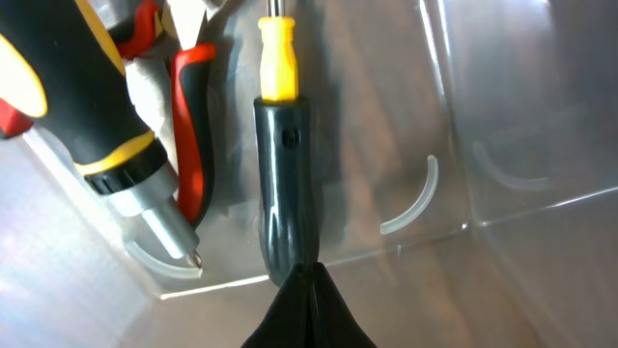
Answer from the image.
Find the real distance, not the image one, between the point at column 418, row 292 and the point at column 247, row 172.
10.0 cm.
Which object, the point at column 71, row 277 or the point at column 149, row 119, has more distance to the camera?
The point at column 71, row 277.
What depth does the camera see the point at column 418, row 292 at?
15.1 cm.
Range to the point at column 157, row 124?
12.2 cm.
Tell me how far into the scene the point at column 537, row 64 sits, measured from the camera.
10.2 cm.
depth from camera for the point at column 595, row 230
12.6 cm.
Tell me the distance between the point at column 537, row 64 and the point at column 157, row 124.
13.7 cm.
